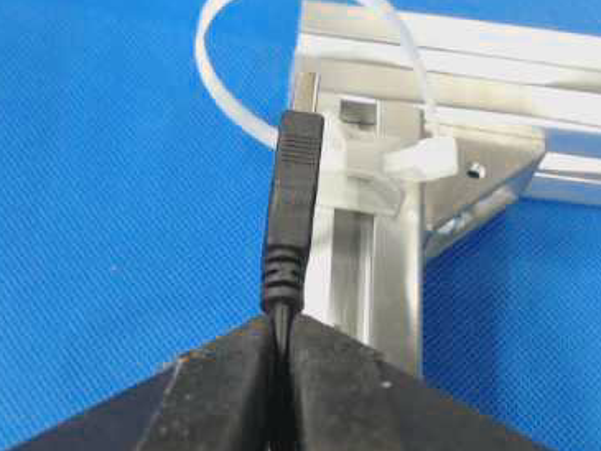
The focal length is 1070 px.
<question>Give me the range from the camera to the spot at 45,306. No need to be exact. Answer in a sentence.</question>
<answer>It's about 9 inches away.</answer>
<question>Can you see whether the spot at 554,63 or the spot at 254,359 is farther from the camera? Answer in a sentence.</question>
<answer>The spot at 554,63, it's more distant.</answer>
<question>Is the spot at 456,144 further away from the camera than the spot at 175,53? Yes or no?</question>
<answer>no</answer>
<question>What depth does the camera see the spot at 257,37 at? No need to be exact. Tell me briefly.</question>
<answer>Estimated at 11 inches.</answer>
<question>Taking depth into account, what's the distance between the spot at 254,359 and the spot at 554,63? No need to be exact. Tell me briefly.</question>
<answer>About 6 inches.</answer>
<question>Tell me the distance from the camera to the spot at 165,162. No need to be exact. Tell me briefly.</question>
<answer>Somewhere near 10 inches.</answer>
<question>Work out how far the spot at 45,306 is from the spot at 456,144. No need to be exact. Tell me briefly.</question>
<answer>Approximately 4 inches.</answer>
